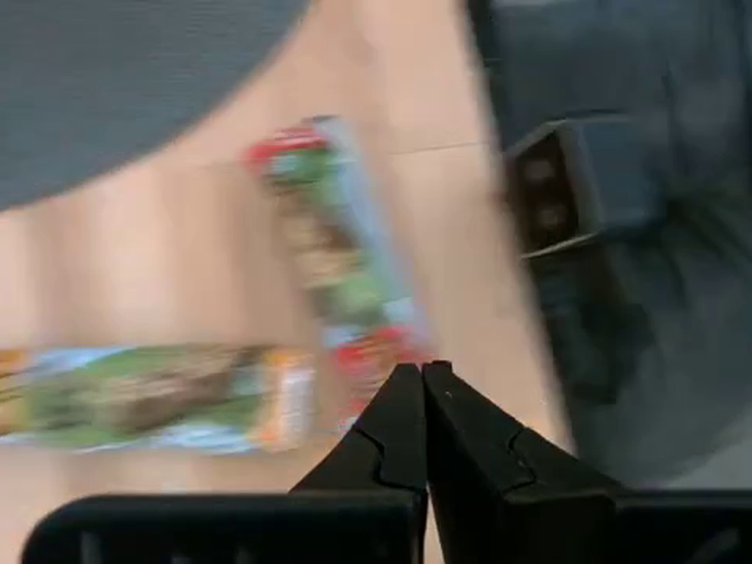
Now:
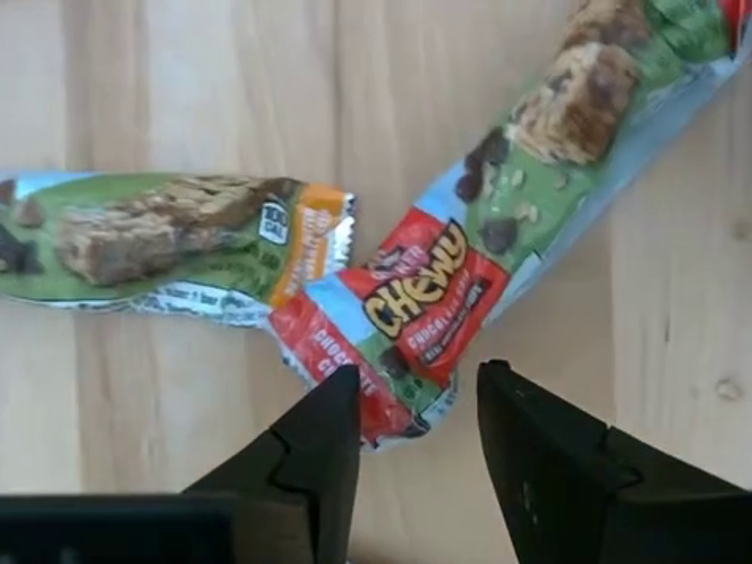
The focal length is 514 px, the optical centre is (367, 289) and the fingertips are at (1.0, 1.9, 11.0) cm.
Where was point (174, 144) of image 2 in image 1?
[128, 312]
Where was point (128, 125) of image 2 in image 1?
[96, 302]
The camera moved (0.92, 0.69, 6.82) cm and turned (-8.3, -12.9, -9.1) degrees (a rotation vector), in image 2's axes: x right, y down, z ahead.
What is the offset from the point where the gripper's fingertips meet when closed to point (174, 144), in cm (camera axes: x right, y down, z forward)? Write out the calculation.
Match in image 1: (128, 312)
Lens distortion: small
With the camera's turn undone = (128, 312) rotated by (8.3, 12.9, 9.1) degrees = (261, 211)
Shift in x = 261 − 174 = 87 px
Pixels from centre = 261 − 367 = -106 px
Depth = (focal length × move right − pixels from centre × move ahead) / shift = (514 × 0.92 − (-106) × 6.82) / 87 = (472.88 − (-722.92)) / 87 = 1195.8 / 87 = 13.7 cm
Right of the camera = (x − centre x) × depth / focal length = (174 − 367) × 13.7 / 514 = -5.1 cm
Down from the camera = (y − centre y) × depth / focal length = (144 − 289) × 13.7 / 514 = -3.9 cm
Offset = (right, down, depth) − fingertips = (-5.1, -3.9, 13.7) − (1.0, 1.9, 11.0) = (-6.1, -5.8, 2.7) cm
Is that point where the fingertips would close? no
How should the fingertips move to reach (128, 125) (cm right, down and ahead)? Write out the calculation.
Match in image 1: (96, 302)
Lens distortion: small
With the camera's turn undone = (96, 302) rotated by (8.3, 12.9, 9.1) degrees = (235, 198)
Shift in x = 235 − 128 = 107 px
Pixels from centre = 235 − 367 = -132 px
Depth = (focal length × move right − pixels from centre × move ahead) / shift = (514 × 0.92 − (-132) × 6.82) / 107 = (472.88 − (-900.24)) / 107 = 1373.12 / 107 = 12.8 cm
Right of the camera = (x − centre x) × depth / focal length = (128 − 367) × 12.8 / 514 = -6.0 cm
Down from the camera = (y − centre y) × depth / focal length = (125 − 289) × 12.8 / 514 = -4.1 cm
Offset = (right, down, depth) − fingertips = (-6.0, -4.1, 12.8) − (1.0, 1.9, 11.0) = (-7.0, -6.0, 1.8) cm
Is that point where the fingertips would close? no
